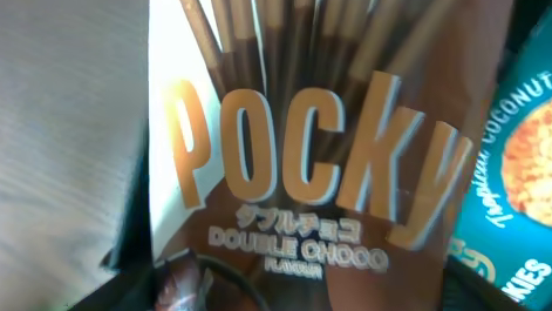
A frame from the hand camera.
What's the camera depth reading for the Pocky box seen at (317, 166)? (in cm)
8.1 centimeters
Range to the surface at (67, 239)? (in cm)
28.4 centimeters
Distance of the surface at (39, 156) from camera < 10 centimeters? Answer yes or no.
No
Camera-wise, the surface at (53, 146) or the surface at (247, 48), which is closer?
The surface at (247, 48)
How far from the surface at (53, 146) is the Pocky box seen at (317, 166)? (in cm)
22.6 centimeters
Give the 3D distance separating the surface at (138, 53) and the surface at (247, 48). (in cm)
14.8 centimeters
